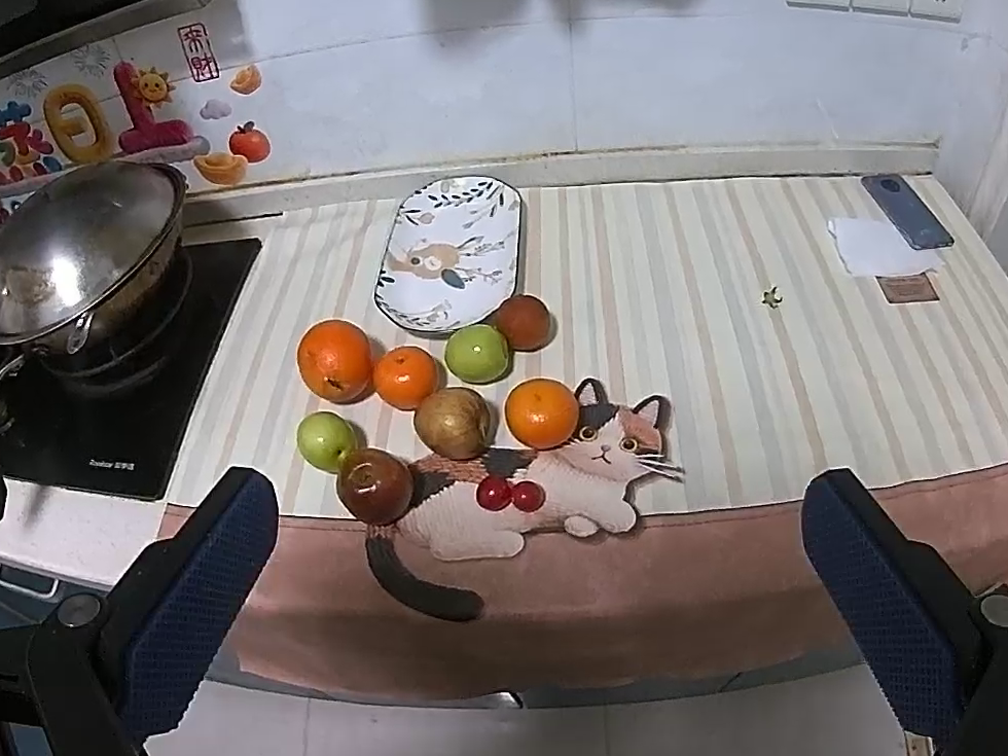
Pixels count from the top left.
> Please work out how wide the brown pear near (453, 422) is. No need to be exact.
70mm.
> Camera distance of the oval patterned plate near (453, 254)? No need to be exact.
754mm.
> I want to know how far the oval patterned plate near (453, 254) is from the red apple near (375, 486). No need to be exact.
335mm.
